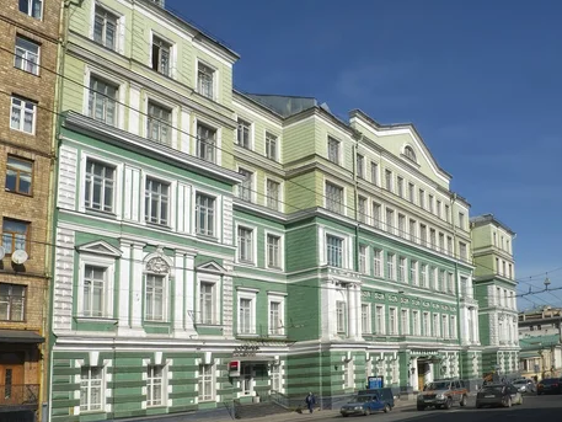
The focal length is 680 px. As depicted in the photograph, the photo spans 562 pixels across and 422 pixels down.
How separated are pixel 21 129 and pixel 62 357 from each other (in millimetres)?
9818

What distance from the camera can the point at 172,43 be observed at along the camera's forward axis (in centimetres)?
3682

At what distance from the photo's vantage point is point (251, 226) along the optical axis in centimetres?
4429

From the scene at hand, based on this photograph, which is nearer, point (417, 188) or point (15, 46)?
point (15, 46)

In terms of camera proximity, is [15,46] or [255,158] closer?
[15,46]

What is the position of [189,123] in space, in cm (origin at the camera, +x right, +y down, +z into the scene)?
(-492, -472, 3691)

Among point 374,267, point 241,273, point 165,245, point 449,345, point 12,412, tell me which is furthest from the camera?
point 449,345

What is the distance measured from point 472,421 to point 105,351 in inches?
643

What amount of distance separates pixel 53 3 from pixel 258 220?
63.8 feet

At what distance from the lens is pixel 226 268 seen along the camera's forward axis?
38.1 meters

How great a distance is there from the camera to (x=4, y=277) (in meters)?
27.3

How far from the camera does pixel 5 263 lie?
27.5m

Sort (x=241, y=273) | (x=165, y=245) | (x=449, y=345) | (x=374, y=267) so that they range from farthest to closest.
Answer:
(x=449, y=345), (x=374, y=267), (x=241, y=273), (x=165, y=245)

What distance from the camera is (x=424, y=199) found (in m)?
63.2

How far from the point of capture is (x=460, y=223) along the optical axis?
72.3 meters

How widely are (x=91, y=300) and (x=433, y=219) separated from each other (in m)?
40.6

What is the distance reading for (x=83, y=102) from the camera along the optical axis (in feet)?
103

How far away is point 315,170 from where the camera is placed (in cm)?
4630

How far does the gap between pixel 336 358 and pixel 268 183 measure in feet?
41.2

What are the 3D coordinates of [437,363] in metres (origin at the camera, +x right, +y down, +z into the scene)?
(13.94, 13.61, 61.02)

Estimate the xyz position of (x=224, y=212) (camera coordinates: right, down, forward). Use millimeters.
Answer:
(-3199, 68, 38623)

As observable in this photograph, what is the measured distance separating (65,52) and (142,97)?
459cm

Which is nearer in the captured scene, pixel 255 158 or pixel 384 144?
pixel 255 158
